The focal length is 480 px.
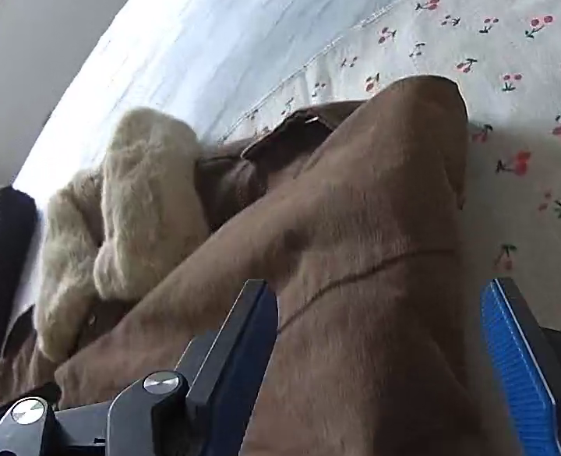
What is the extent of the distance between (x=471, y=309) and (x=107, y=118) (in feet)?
2.371

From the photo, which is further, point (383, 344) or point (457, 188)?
point (457, 188)

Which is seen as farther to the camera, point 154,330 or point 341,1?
point 341,1

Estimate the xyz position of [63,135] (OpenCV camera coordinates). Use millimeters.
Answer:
(-493, -186, 987)

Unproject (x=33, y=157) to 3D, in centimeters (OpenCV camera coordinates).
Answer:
(-68.9, -16.6, 119.0)

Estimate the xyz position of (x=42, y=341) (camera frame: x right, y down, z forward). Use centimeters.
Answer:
(-23.2, 11.2, 41.6)

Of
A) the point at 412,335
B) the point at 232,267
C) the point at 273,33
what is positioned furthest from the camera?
the point at 273,33

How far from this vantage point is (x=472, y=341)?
0.169 meters

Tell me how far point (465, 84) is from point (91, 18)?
2370 millimetres

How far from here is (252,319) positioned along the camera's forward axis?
0.107 m

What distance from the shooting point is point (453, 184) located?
7.14 inches

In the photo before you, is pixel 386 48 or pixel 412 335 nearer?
pixel 412 335

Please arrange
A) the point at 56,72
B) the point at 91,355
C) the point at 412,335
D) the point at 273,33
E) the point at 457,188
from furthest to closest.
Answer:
the point at 56,72
the point at 273,33
the point at 91,355
the point at 457,188
the point at 412,335

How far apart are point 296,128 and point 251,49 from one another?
0.218 meters

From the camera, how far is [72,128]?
3.102 ft

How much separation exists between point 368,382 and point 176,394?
0.274 ft

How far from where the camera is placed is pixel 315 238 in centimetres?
19.3

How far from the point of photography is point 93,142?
2.492 feet

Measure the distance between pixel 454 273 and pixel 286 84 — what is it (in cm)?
25.9

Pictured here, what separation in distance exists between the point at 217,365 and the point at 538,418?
0.060 m

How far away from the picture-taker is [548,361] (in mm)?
78

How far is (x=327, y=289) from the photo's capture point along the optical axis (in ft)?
0.583

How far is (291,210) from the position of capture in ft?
0.684
